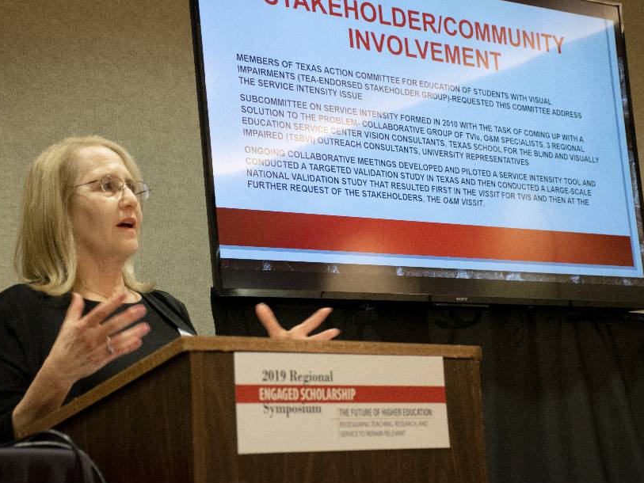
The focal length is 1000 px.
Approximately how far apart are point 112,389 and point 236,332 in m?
1.19

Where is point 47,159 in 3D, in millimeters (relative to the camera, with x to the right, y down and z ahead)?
(-605, -180, 2175)

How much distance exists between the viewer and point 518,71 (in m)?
3.08

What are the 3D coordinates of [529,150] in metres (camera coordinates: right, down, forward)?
(0.62, -0.27, 3.00)

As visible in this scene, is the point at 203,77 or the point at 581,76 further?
the point at 581,76

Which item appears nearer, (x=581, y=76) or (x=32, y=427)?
(x=32, y=427)

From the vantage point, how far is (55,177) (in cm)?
214

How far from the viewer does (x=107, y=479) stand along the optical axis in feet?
4.48

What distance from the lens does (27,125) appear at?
2766 millimetres

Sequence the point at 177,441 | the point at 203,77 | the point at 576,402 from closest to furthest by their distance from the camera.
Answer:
1. the point at 177,441
2. the point at 203,77
3. the point at 576,402

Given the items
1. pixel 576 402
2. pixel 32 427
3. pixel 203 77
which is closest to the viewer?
pixel 32 427

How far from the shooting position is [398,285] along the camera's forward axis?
2.68m

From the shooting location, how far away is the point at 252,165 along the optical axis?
256 centimetres

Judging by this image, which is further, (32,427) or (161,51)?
(161,51)

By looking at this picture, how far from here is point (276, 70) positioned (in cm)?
267

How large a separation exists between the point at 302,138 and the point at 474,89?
0.63m

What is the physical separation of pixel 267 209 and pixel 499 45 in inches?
39.8

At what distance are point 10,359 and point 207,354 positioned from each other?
0.79m

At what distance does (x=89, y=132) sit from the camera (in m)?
2.86

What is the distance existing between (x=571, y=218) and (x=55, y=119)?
1544 millimetres

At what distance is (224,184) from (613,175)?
131cm

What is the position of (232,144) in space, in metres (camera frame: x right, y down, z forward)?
(-0.23, -0.25, 2.54)

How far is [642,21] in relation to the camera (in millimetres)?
3993
